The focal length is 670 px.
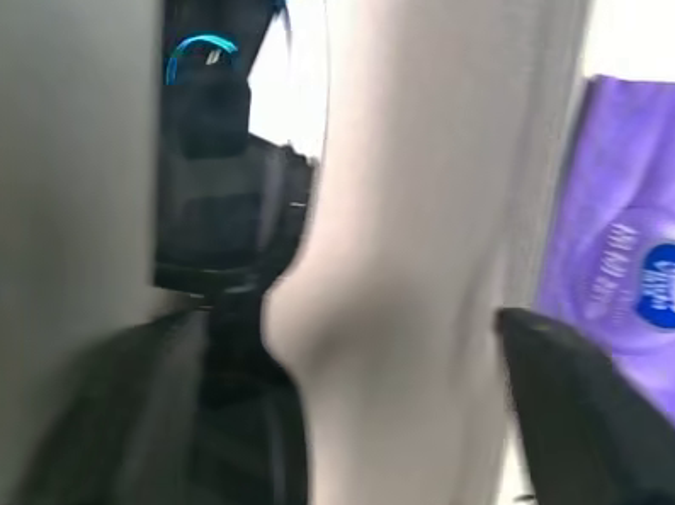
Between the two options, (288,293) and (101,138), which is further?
(288,293)

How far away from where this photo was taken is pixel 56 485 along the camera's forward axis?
0.073 metres

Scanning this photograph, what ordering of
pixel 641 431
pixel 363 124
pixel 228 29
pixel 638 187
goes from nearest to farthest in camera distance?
1. pixel 641 431
2. pixel 228 29
3. pixel 363 124
4. pixel 638 187

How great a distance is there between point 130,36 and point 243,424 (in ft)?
0.244

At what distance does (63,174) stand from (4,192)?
17 millimetres

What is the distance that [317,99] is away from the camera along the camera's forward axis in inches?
4.70

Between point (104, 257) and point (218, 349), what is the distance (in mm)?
31

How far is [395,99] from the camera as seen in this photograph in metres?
0.157

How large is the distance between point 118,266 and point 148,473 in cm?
3.4

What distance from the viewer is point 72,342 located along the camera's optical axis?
104 mm

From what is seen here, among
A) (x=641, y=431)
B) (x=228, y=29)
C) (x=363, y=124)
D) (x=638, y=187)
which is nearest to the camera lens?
(x=641, y=431)

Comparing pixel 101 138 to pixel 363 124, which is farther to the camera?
pixel 363 124

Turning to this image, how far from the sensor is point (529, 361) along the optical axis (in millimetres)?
109

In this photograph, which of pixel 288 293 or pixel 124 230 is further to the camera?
pixel 288 293

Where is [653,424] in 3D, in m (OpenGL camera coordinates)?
(0.040, -0.022, -0.088)

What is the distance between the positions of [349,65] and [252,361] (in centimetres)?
7.2

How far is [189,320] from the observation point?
0.369ft

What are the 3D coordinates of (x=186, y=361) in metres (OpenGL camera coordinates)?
(-0.025, -0.018, -0.108)

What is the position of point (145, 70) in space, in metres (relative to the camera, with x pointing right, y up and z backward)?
(-0.028, 0.027, -0.098)

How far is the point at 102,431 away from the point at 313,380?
0.098 metres

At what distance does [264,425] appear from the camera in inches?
5.19

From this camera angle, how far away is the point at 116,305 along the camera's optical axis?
105 millimetres

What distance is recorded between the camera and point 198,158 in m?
0.115
